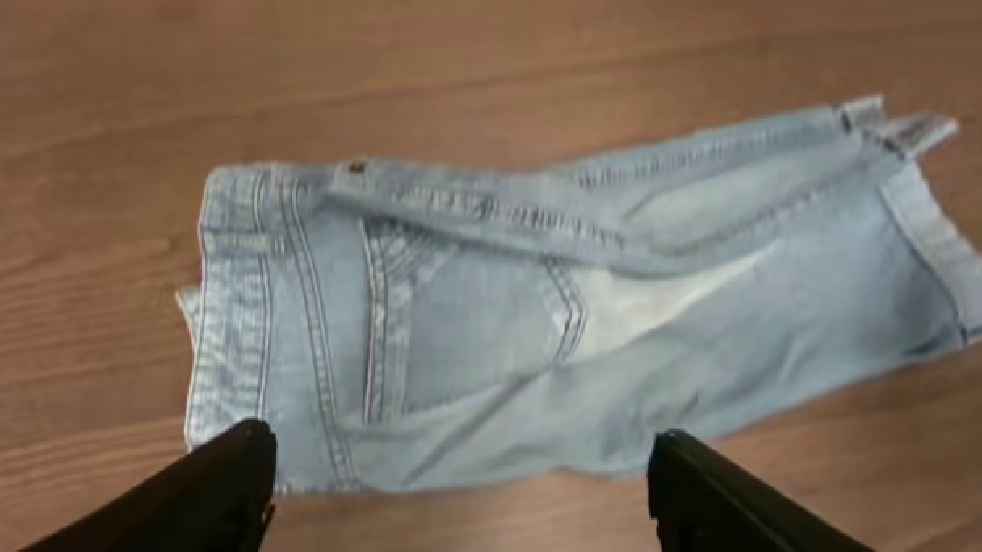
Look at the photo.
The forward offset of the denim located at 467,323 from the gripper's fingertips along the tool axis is 8.9 inches.
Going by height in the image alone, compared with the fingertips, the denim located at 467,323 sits higher.
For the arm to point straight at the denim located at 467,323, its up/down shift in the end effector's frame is 4.7 inches down.
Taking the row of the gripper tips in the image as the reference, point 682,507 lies below it.
